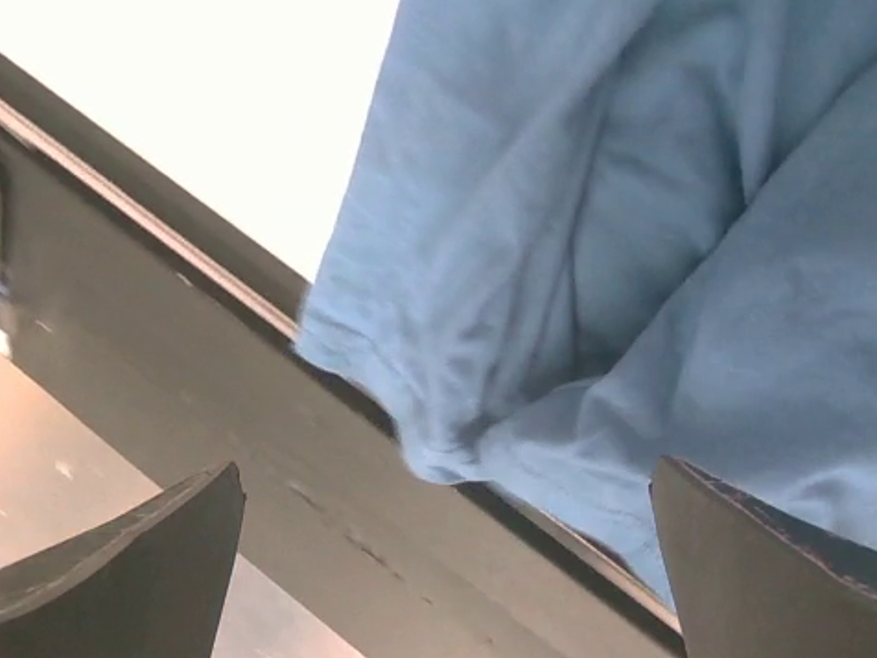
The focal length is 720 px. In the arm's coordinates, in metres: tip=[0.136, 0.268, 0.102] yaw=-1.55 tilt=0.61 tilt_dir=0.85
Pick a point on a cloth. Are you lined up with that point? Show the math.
Cloth: pixel (693, 198)
Where the gripper would land, going straight down: (577, 320)
Gap right in the picture ≈ 0.029 m
Gap up in the picture ≈ 0.039 m
Picture right, in the arm's axes = (cos(yaw), sin(yaw)) = (cos(-1.55), sin(-1.55)) = (0.021, -1.000)
Picture up, in the arm's axes = (-sin(yaw), cos(yaw)) = (1.000, 0.021)
Move = gap right × picture right + gap up × picture up = 0.029 × (0.021, -1.000) + 0.039 × (1.000, 0.021) = (0.040, -0.028) m
Goal = tip + move = (0.136, 0.268) + (0.040, -0.028) = (0.176, 0.240) m
Distance to move = √(0.040² + (-0.028)²) = 0.049 m
Lined up (within 0.02 m)? 0.049 ≥ 0.02, so no
